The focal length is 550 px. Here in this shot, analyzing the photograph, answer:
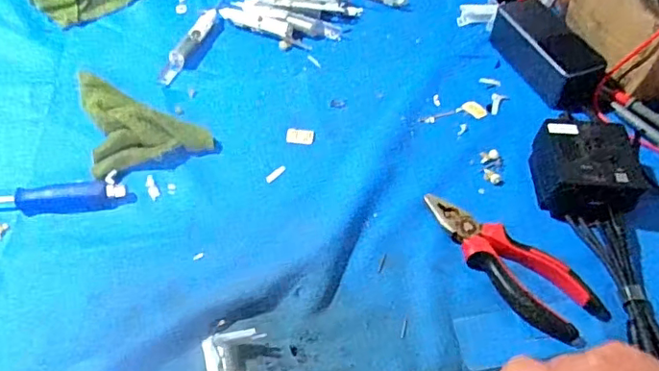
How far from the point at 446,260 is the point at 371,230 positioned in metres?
0.07

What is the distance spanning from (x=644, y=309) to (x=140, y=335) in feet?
1.25

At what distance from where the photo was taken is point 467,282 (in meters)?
0.45

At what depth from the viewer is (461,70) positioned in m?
0.61

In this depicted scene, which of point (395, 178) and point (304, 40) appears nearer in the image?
point (395, 178)

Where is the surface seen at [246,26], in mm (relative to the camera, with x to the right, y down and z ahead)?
(-96, -184, 635)

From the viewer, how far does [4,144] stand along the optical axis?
1.714 ft

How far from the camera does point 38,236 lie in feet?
1.51

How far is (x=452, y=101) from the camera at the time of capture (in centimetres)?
57.9

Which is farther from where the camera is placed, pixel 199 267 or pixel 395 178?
pixel 395 178

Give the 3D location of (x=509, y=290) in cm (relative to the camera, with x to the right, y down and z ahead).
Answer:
(14.1, 8.3, 43.2)

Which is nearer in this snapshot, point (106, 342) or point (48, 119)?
point (106, 342)

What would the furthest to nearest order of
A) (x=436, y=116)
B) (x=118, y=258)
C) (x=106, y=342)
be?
(x=436, y=116), (x=118, y=258), (x=106, y=342)

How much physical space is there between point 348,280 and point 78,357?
207mm

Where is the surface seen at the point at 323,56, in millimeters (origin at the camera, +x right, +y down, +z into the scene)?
(-7, -146, 623)

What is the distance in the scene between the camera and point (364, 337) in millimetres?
412

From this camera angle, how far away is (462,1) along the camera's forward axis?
0.71 meters

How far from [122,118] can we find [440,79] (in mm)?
330

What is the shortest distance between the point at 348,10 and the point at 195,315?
1.396 ft

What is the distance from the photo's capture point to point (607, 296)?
1.420ft

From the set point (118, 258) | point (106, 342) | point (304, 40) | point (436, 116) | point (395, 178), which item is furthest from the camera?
point (304, 40)

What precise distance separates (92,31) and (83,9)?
3.6 centimetres

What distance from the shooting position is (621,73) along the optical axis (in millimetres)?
570
